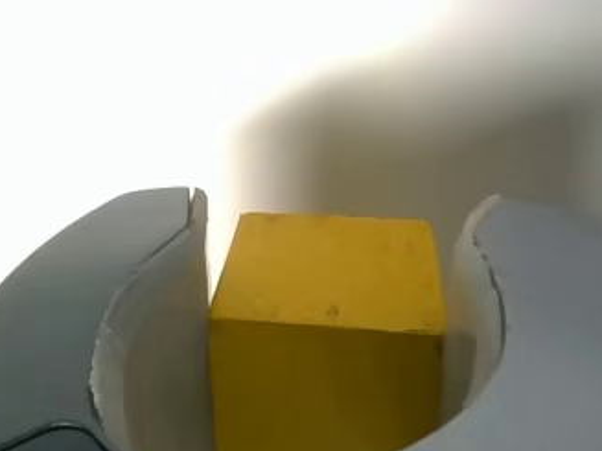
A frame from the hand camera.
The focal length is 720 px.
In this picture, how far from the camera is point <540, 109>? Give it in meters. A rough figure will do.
0.18 meters.

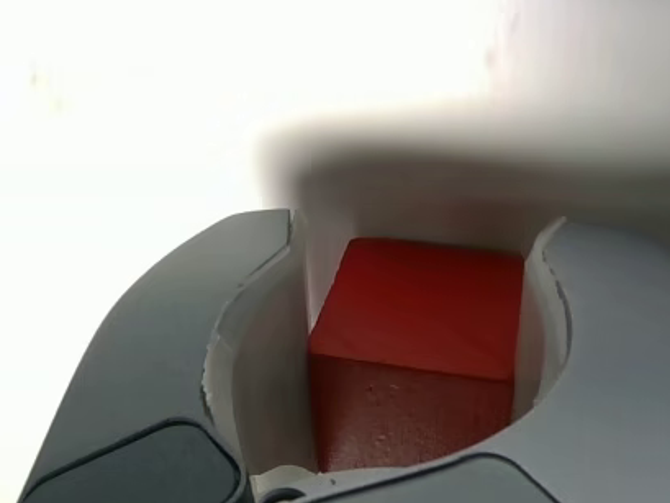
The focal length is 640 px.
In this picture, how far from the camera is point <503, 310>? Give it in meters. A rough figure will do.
0.12 meters.

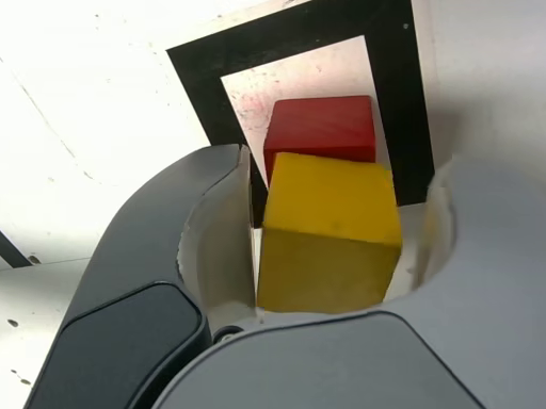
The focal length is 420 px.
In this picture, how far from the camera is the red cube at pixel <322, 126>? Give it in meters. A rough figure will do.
0.16 meters.

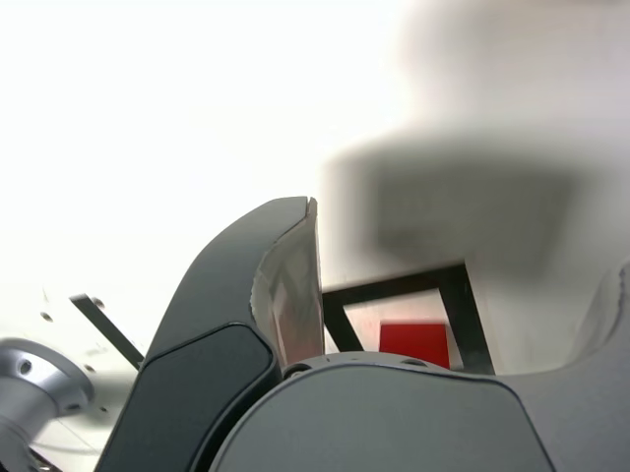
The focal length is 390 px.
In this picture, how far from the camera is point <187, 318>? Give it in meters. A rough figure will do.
0.08 meters.

